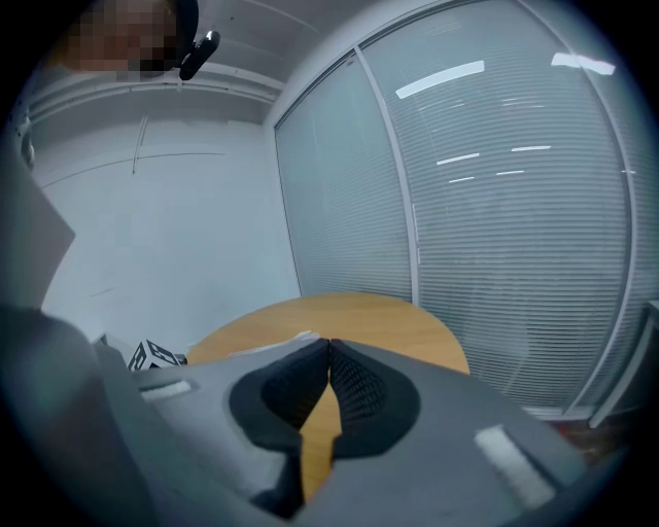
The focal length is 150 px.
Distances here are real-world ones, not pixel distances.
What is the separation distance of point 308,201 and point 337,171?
35.2cm

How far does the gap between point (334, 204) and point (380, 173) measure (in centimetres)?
36.9

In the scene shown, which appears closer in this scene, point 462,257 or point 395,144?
point 462,257

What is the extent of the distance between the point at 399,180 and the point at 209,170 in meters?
1.68

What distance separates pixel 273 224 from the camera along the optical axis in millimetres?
1598

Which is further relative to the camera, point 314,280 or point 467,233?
point 314,280

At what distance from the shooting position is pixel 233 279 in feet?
4.30

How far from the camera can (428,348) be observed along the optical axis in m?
0.37

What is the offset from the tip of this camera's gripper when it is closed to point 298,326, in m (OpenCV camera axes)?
(-0.129, 0.212, 0.509)

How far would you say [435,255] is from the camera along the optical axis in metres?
0.64

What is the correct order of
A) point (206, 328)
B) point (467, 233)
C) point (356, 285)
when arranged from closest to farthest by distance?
point (467, 233), point (356, 285), point (206, 328)

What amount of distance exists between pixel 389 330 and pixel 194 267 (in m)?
1.52

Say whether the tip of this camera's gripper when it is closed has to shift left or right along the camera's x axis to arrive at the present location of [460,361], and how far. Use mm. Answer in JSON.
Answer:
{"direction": "right", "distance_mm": 335}

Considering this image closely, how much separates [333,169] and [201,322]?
1.65 meters

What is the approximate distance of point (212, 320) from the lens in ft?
3.81

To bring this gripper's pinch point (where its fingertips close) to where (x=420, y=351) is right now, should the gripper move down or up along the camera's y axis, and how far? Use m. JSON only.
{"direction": "down", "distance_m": 0.194}

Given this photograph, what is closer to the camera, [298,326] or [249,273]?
[298,326]

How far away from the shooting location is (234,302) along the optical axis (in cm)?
130.3

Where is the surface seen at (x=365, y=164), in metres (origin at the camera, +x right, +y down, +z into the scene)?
(0.194, -0.564, 0.783)

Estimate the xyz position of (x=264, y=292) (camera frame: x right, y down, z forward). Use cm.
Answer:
(-67.7, 29.8, 149.4)

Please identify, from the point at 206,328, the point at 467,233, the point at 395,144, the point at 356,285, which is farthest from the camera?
the point at 206,328

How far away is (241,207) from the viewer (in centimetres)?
138.0

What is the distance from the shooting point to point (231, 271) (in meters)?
1.30

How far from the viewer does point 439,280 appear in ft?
2.12

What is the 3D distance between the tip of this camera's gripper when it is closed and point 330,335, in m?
0.47

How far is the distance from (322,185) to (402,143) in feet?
1.94

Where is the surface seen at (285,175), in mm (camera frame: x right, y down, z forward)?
(-428, -840, 1333)
